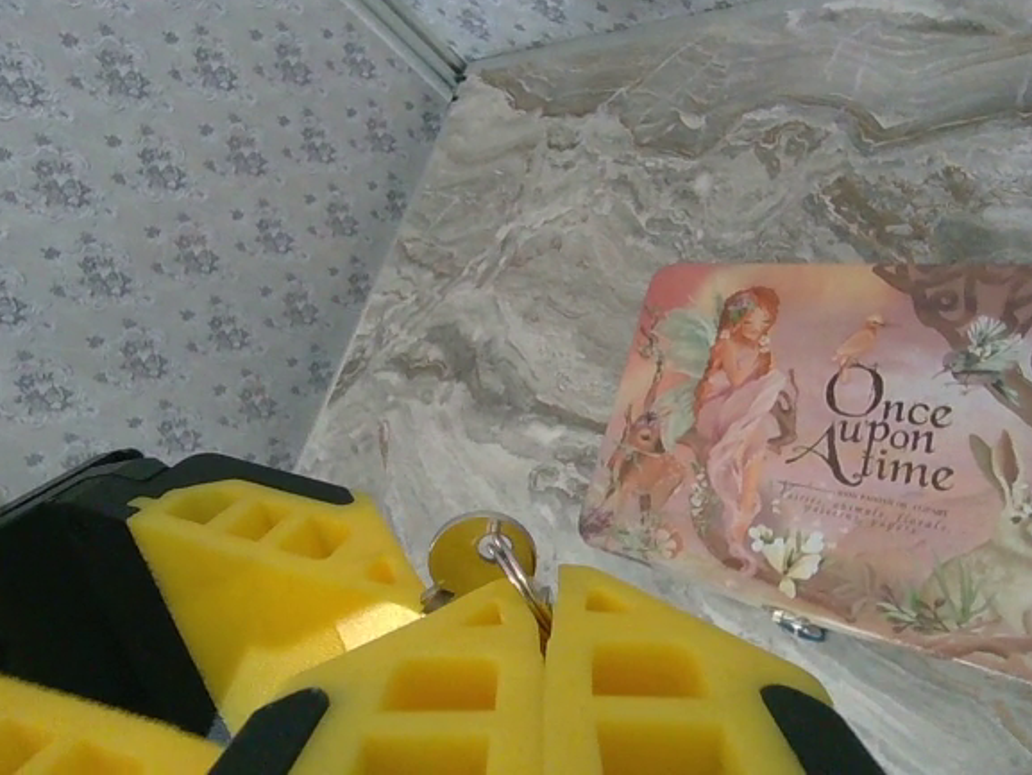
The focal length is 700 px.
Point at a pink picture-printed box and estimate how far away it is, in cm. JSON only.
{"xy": [861, 448], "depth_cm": 33.0}
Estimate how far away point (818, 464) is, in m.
0.34
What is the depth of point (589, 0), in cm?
70.1
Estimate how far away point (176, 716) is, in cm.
14.1
